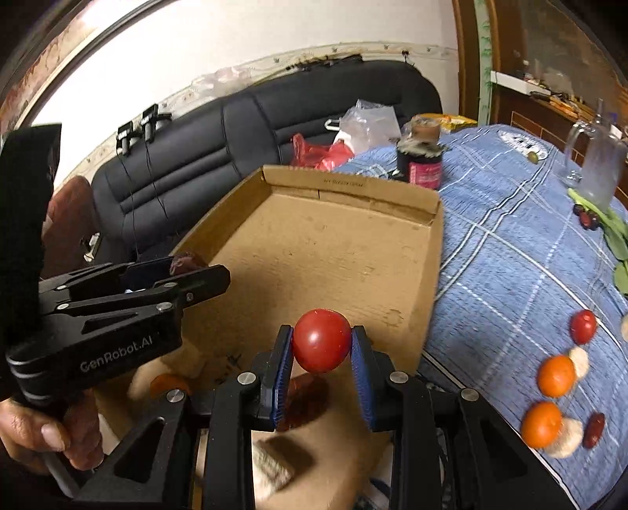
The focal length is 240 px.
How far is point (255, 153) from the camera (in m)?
0.881
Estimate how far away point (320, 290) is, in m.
0.191
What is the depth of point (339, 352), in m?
0.107
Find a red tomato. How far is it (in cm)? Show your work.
Location: (321, 337)
Endpoints: (321, 308), (321, 372)
Apparent size = 372 − 308 = 64 px
True size ≈ 3.1 cm
Distance = focal length × true size / apparent size = 240 × 3.1 / 64 = 11.6 cm
